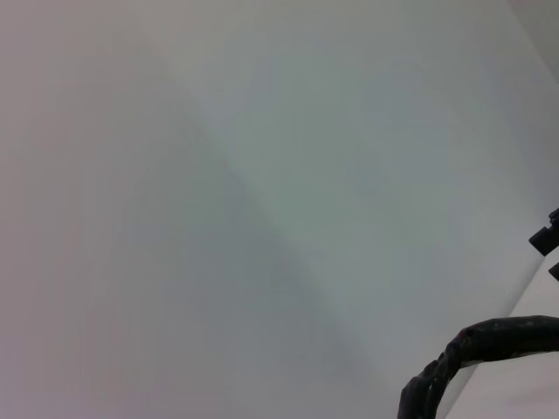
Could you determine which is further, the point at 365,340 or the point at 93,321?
the point at 365,340

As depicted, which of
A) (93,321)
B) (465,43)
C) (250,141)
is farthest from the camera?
(465,43)

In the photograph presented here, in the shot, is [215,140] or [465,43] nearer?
[215,140]

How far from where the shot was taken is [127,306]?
0.35 meters

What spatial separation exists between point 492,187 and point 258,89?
0.31 m

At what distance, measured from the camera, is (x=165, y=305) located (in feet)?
1.19

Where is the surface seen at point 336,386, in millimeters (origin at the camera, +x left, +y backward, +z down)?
(-51, -432, 141)

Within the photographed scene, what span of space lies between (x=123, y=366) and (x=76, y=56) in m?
0.22

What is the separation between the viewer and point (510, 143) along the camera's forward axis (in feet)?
2.15

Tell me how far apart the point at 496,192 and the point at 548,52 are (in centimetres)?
25.6

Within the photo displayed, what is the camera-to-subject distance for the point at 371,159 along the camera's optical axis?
526mm

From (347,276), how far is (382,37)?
27.2 centimetres

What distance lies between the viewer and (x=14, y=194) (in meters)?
0.33

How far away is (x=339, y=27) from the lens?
0.55 metres

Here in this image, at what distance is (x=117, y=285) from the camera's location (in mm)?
347

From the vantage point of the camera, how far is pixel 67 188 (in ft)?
1.14

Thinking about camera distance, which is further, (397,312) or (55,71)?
(397,312)

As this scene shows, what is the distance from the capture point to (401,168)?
546mm

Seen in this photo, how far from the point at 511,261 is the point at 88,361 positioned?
47.3 centimetres

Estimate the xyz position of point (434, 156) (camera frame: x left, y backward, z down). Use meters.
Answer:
(-0.174, -0.578, -0.060)

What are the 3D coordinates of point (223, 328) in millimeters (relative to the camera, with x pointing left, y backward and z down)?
(36, -383, 84)

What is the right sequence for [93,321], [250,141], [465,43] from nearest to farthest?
[93,321] < [250,141] < [465,43]

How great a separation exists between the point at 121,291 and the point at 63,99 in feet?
0.45
